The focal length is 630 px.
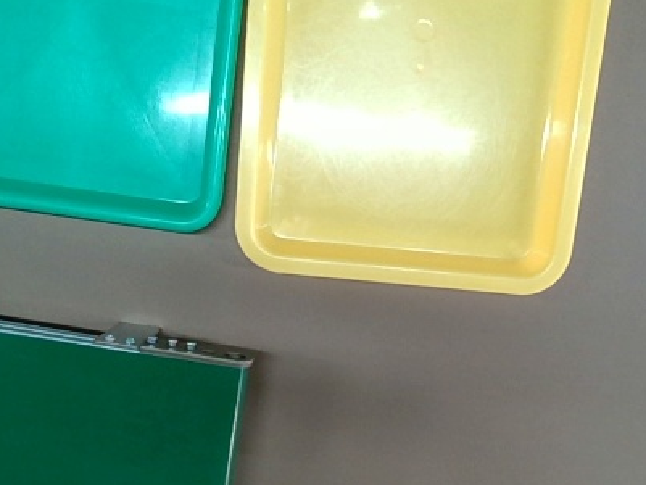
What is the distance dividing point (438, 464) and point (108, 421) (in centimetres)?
27.6

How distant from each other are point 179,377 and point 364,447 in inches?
6.94

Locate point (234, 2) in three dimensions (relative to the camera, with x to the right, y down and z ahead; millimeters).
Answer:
(-65, -177, 482)

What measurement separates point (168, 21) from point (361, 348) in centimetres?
30.0

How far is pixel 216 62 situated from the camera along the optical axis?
1.628 feet

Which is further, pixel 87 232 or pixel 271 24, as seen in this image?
pixel 87 232

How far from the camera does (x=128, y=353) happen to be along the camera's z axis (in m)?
0.453

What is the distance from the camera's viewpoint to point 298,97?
0.504 metres

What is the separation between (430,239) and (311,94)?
0.150 m

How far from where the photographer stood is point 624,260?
0.509 meters

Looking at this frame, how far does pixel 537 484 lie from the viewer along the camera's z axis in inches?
20.73

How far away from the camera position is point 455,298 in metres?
0.514

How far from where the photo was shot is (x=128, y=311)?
0.522 m

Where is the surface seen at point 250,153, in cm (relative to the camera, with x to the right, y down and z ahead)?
(-5.5, -6.6, 48.4)

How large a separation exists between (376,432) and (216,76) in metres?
0.318

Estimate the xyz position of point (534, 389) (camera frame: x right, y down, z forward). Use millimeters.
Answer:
(182, 126, 519)

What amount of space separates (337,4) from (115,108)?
0.192 metres

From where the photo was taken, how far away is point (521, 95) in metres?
0.501

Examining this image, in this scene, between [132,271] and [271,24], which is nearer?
[271,24]

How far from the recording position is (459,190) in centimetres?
50.9
